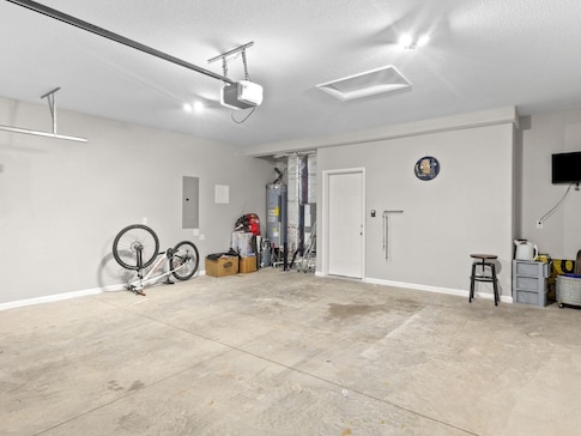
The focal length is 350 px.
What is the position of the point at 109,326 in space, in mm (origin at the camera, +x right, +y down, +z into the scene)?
(-2026, 1210, 3824)

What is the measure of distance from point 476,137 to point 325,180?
8.79ft

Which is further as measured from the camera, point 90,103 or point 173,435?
point 90,103

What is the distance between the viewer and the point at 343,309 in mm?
4584

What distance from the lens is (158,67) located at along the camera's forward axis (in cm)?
348

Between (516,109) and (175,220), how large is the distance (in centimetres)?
574

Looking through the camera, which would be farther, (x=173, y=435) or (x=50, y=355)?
(x=50, y=355)

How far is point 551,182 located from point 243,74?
473 cm

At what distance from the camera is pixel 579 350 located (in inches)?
130

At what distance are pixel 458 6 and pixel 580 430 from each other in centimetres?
282

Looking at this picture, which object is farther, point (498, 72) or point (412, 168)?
point (412, 168)

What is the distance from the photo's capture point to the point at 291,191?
7.62 m

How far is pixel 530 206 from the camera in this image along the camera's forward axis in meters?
5.42

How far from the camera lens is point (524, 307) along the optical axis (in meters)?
4.81

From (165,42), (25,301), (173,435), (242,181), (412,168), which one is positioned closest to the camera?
(173,435)

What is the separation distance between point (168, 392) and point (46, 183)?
3.84 metres

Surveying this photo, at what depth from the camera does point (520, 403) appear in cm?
239

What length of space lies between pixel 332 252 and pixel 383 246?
3.56 ft

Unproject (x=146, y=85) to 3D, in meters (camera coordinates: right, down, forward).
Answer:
(-1.68, -1.55, 3.97)

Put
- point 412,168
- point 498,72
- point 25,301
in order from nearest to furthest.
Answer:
1. point 498,72
2. point 25,301
3. point 412,168

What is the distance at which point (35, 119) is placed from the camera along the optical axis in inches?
182

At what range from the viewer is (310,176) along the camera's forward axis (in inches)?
287

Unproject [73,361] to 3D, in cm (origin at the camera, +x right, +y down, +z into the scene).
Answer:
(-187, 123, 293)
